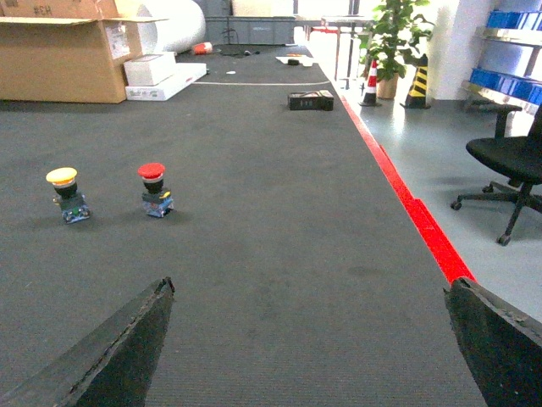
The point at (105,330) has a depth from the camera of 3.0 inches.
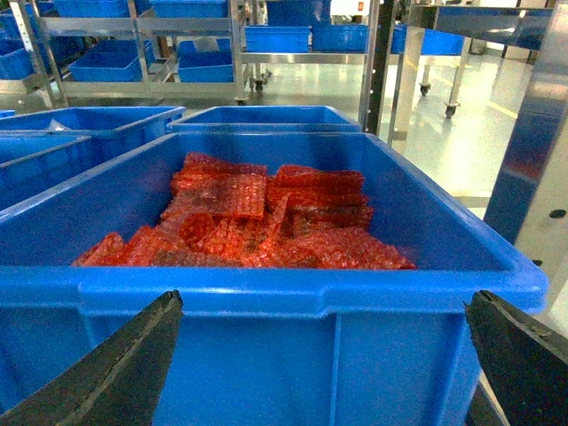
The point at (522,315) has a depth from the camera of 3.5 inches.
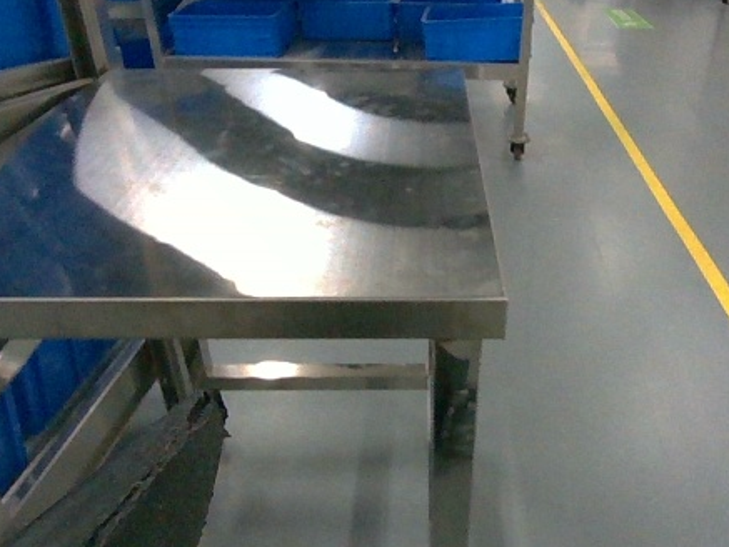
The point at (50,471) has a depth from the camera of 39.6 inches.
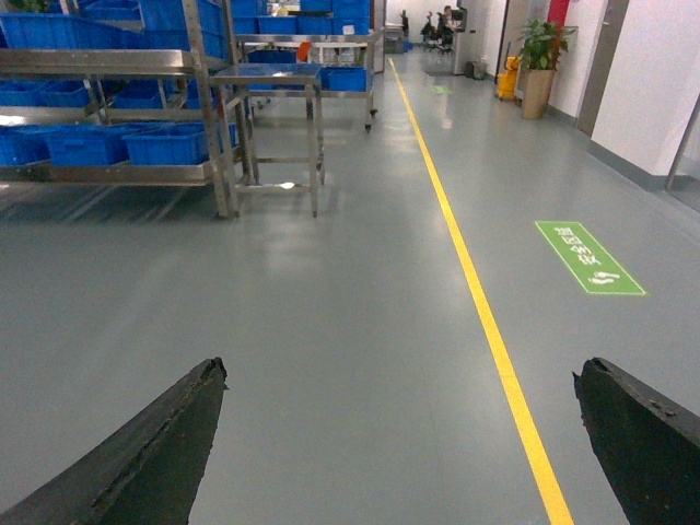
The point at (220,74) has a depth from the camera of 89.0 inches.
